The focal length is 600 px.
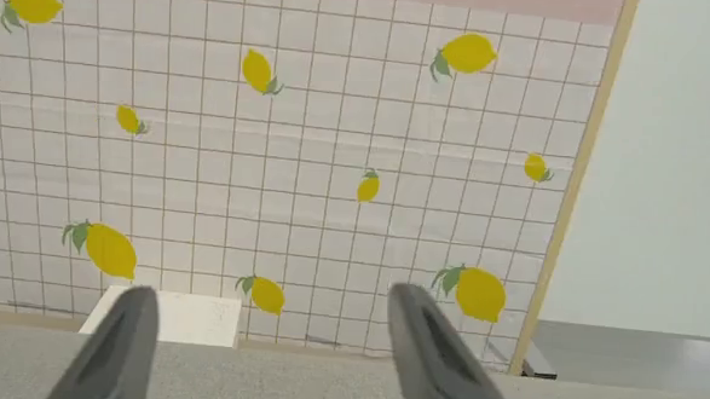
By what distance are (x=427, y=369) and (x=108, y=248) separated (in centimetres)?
89.8

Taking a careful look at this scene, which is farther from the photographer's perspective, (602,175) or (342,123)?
(602,175)

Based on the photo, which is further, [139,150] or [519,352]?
[519,352]

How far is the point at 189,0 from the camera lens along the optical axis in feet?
2.613

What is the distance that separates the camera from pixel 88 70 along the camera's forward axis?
2.642ft

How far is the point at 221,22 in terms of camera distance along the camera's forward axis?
811mm

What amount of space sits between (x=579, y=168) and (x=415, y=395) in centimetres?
90.1

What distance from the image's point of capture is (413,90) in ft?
2.859

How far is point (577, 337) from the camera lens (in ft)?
4.085

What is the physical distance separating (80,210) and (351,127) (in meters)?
0.433

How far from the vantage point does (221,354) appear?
16.27 inches

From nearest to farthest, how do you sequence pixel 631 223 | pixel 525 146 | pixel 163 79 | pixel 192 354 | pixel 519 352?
pixel 192 354 < pixel 163 79 < pixel 525 146 < pixel 519 352 < pixel 631 223

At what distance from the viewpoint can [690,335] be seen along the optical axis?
126.9 centimetres

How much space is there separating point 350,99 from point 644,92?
53.7 centimetres

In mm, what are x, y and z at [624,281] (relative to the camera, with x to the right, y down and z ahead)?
(508, 159, 1213)

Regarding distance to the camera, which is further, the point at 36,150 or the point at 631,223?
the point at 631,223

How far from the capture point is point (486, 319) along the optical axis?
3.279ft

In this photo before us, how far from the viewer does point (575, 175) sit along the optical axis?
3.074 ft

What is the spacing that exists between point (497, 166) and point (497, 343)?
305mm

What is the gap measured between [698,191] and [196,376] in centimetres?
106.6

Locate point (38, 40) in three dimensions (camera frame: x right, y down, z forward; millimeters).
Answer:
(-439, -226, 784)

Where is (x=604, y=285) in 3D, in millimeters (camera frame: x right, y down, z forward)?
(471, 168, 1210)

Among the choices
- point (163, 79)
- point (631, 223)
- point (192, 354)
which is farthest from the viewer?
point (631, 223)
